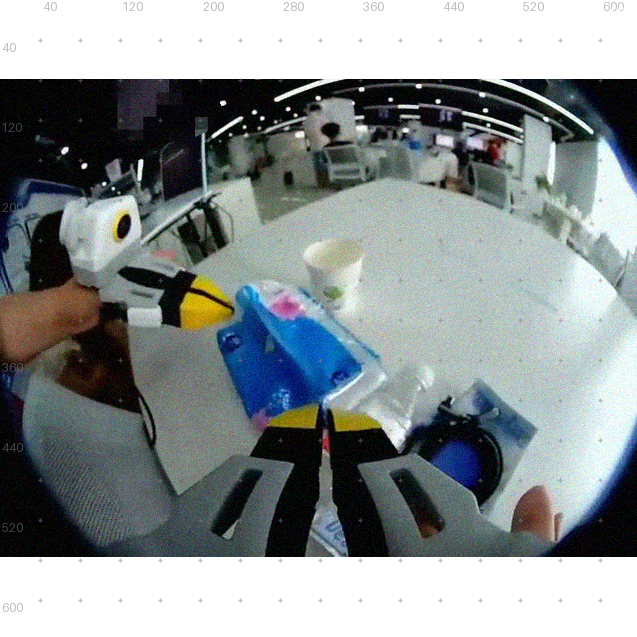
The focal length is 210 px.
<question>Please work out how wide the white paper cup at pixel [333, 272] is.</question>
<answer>6.0 centimeters</answer>
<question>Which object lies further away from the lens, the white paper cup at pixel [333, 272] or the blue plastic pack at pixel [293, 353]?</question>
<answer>the white paper cup</answer>
